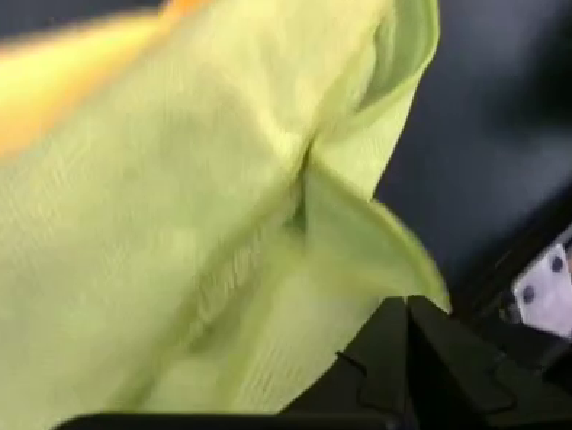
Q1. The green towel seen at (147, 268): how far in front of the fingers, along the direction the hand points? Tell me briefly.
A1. 2.6 cm more.

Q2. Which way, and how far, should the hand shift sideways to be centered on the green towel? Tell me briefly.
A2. Approximately 7.1 cm to the left.

